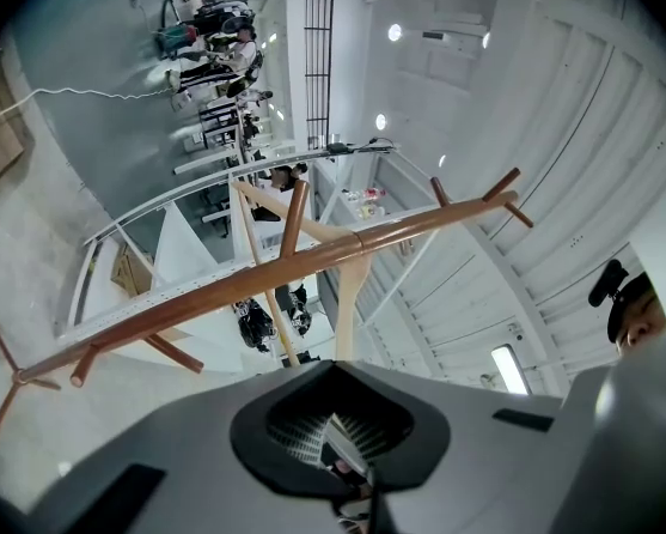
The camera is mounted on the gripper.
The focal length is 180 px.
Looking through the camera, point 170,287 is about 40.7 centimetres away.
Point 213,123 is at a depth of 251.1 centimetres.
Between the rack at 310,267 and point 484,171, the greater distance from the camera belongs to point 484,171.
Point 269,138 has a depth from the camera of 425.4 centimetres.
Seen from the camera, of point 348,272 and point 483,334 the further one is point 483,334.
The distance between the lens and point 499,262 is 120.0 centimetres.
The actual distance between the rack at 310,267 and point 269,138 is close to 565.2 centimetres.
